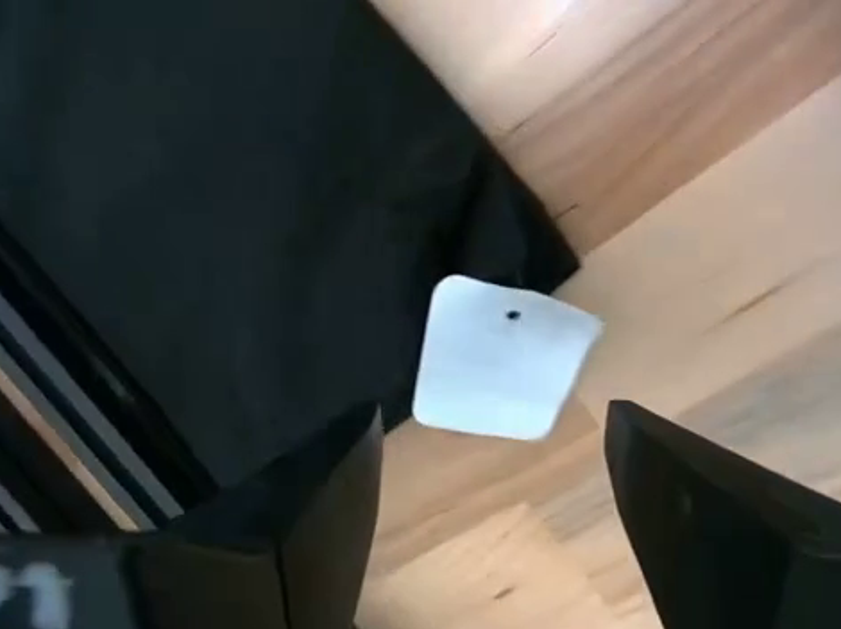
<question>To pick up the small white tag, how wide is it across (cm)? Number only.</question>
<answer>3.7</answer>
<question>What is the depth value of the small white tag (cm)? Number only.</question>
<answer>13.7</answer>
